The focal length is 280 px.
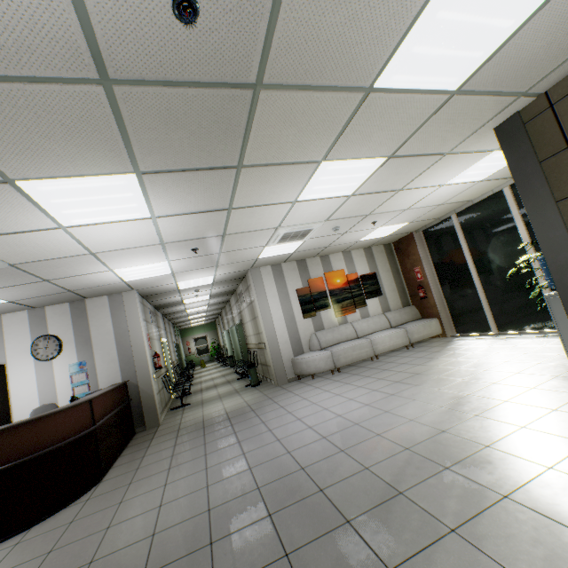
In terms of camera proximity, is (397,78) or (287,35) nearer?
(287,35)

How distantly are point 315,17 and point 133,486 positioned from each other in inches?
204

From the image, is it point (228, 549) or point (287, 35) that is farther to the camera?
point (228, 549)

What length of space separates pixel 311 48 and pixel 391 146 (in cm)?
190

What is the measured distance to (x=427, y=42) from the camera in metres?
2.11

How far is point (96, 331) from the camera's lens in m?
6.69

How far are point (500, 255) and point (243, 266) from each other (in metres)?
6.22

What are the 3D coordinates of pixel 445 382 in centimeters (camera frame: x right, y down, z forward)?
(259, 159, 456)

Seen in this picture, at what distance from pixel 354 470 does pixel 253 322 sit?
6637 mm

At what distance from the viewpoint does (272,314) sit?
26.1 feet

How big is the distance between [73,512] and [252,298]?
5867 mm

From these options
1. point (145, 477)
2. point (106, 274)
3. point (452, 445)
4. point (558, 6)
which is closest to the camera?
point (558, 6)

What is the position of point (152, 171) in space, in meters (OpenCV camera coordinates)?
(-1.29, -1.10, 2.79)

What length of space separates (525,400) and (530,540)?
2.17 meters

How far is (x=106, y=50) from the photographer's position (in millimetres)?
1616

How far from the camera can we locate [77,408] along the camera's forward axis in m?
4.10

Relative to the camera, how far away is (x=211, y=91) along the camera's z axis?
2.06 metres

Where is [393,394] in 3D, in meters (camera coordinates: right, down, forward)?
(1.79, 1.81, 4.65)

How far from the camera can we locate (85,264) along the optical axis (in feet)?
15.3

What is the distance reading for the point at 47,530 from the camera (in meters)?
3.17

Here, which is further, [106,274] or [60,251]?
[106,274]

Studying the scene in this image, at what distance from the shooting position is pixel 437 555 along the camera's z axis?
5.54 ft

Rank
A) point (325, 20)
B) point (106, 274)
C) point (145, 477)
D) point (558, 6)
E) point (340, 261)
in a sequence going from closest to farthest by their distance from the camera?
point (325, 20)
point (558, 6)
point (145, 477)
point (106, 274)
point (340, 261)
